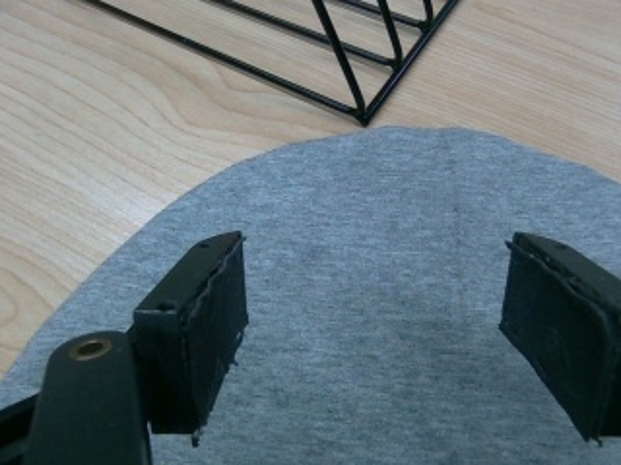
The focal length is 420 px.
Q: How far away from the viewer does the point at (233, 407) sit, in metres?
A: 0.121
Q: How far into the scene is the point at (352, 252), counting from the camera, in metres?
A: 0.140
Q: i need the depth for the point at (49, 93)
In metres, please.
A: 0.192
